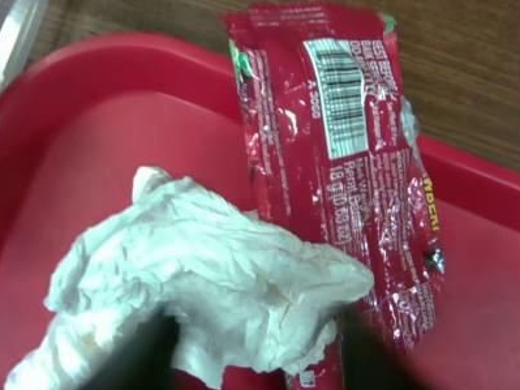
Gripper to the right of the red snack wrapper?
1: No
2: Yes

1

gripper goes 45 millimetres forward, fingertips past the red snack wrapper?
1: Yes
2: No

1

